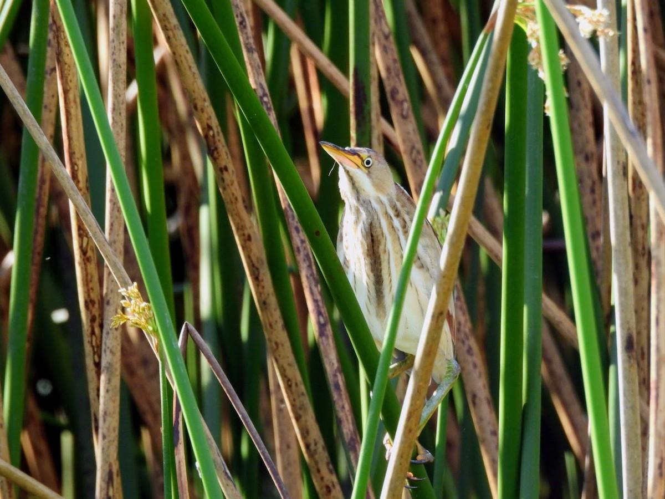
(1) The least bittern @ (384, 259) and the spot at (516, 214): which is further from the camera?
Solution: The least bittern @ (384, 259)
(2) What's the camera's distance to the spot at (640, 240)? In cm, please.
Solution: 91.7 centimetres
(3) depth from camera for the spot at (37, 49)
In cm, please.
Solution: 83.8 centimetres
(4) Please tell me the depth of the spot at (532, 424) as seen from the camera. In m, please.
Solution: 0.788 metres
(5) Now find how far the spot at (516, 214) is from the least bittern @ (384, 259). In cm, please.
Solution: 21.9 centimetres
